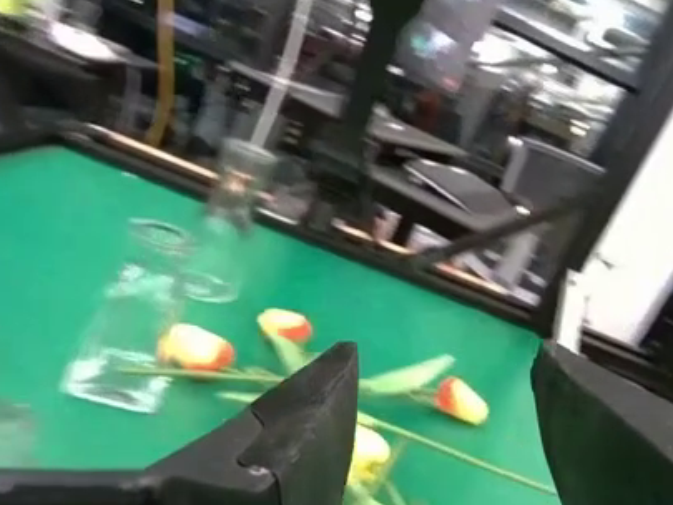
Query: Give me the depth of pixel (93, 454). (Unit: metres) Roughly is fine.
Result: 0.3 meters
Query: what's the real distance pixel (609, 314) to pixel (93, 454)
(Unit: metres) Roughly is fine.
Result: 3.6 meters
Query: Which is farther away in this picture, pixel (241, 206) or pixel (632, 25)?
Result: Pixel (632, 25)
